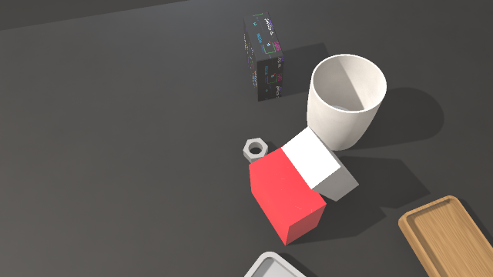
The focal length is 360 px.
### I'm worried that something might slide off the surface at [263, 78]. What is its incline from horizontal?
Roughly 90°

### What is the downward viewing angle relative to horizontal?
Roughly 60°

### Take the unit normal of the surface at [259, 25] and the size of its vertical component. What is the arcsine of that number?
Roughly 90°

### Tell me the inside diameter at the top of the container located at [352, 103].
Roughly 72 millimetres

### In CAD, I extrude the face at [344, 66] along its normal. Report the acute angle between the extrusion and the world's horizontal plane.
Roughly 0°

